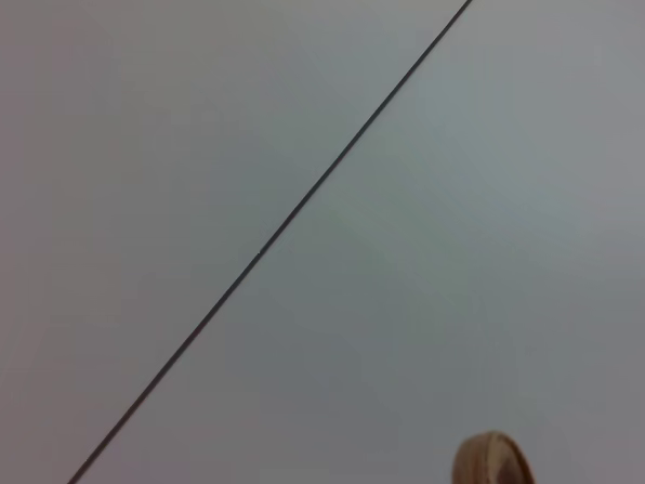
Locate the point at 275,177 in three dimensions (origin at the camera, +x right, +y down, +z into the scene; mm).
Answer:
(-28, -38, 385)

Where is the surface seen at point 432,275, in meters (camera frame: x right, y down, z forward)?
(0.073, 0.022, 0.441)

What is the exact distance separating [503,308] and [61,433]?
30.2cm

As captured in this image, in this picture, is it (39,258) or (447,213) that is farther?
(447,213)

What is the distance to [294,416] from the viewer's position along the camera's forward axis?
37.7 cm

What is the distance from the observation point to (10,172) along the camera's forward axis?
1.038 feet

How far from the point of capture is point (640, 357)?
55.4 centimetres

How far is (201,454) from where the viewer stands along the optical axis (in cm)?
34.8

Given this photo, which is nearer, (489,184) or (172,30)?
(172,30)

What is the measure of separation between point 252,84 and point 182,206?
85 millimetres

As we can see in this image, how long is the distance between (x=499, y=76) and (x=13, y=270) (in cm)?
35.6

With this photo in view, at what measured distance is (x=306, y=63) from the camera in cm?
40.5

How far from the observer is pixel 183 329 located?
349 mm

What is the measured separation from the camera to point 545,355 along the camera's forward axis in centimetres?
49.6

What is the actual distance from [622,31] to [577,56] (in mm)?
70

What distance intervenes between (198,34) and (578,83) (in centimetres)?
32.2

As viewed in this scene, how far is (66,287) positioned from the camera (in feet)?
1.061

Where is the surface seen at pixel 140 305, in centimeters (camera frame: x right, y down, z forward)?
(-9.3, 3.3, 33.9)

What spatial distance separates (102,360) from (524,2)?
405mm

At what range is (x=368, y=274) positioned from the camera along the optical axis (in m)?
0.413

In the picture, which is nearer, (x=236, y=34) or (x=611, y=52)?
(x=236, y=34)
